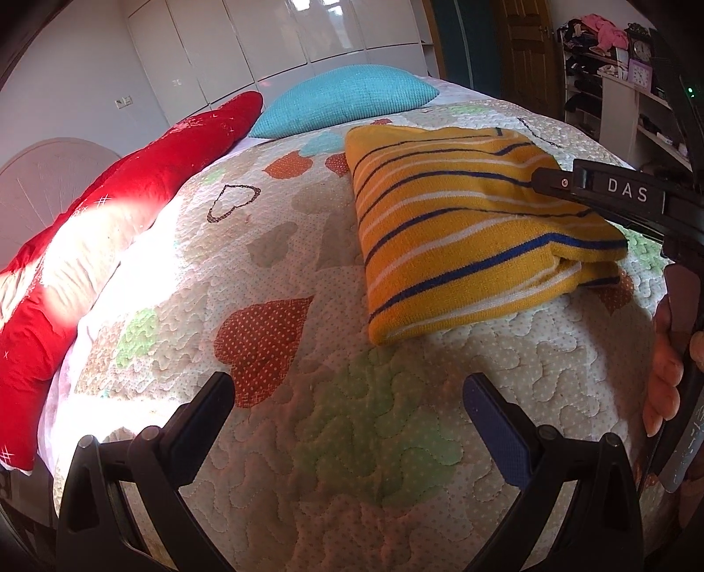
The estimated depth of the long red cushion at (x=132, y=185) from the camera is 427 millimeters.
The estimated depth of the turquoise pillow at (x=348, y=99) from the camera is 480 millimeters.
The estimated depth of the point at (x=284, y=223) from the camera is 306 millimeters.
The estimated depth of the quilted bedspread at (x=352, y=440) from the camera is 134 millimeters.
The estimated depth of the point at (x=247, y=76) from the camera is 1467 millimeters.
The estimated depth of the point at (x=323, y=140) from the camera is 471 millimeters.
